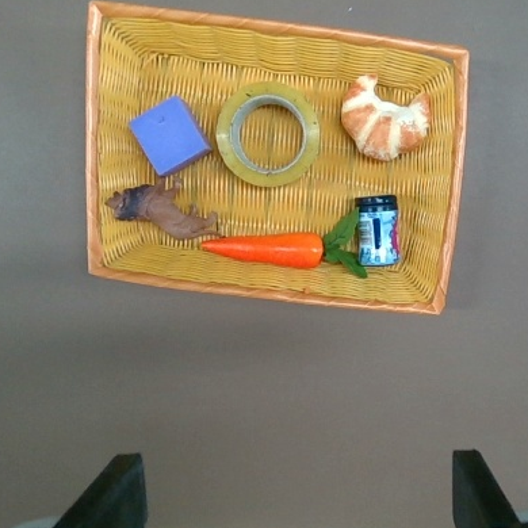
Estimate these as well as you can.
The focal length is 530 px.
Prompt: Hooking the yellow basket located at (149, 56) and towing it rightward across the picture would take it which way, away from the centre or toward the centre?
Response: Toward the centre.

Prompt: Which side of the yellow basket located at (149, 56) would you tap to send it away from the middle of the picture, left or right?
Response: Right.

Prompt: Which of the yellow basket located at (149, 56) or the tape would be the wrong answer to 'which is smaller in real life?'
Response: The yellow basket.

